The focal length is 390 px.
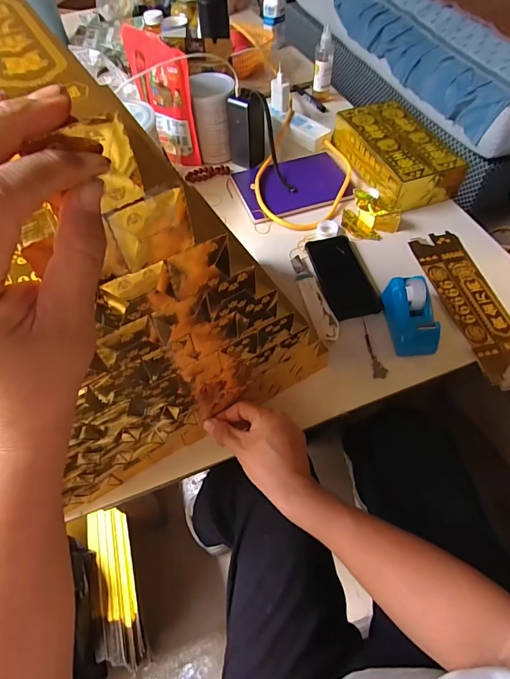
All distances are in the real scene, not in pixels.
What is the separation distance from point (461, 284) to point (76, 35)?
1.307m

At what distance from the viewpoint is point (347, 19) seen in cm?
164.2

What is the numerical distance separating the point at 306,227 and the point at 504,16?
1.492 metres

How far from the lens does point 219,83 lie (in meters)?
0.725

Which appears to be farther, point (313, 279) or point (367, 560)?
point (313, 279)

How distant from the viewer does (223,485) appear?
0.570m

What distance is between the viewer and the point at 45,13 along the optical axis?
1073 millimetres

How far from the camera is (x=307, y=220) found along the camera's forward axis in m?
0.697

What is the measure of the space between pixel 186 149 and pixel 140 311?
0.654 metres

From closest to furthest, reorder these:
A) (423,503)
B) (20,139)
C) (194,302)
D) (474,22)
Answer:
(20,139)
(194,302)
(423,503)
(474,22)

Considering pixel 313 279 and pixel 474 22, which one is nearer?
pixel 313 279

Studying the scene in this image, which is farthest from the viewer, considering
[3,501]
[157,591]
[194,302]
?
[157,591]

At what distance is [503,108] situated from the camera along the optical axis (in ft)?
3.562

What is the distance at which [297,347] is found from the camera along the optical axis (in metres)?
0.446

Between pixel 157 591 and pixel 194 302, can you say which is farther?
pixel 157 591

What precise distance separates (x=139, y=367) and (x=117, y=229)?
0.135 metres

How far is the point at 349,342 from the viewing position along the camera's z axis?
56.4 centimetres

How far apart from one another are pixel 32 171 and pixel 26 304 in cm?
5.3

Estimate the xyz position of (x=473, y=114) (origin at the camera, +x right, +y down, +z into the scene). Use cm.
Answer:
(65.5, -67.4, 115.8)

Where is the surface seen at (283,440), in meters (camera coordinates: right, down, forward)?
(0.031, 0.108, 0.410)

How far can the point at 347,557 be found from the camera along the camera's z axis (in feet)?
1.177

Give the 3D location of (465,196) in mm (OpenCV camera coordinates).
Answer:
(712, -485, 1305)

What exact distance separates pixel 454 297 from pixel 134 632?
2.532ft
